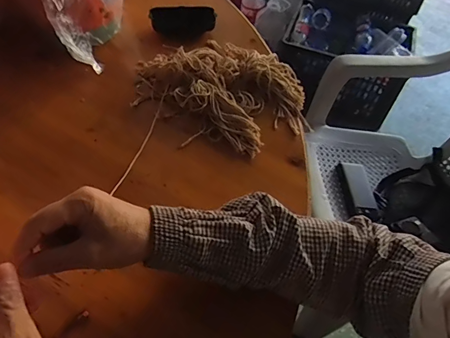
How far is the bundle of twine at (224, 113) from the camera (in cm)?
54.2
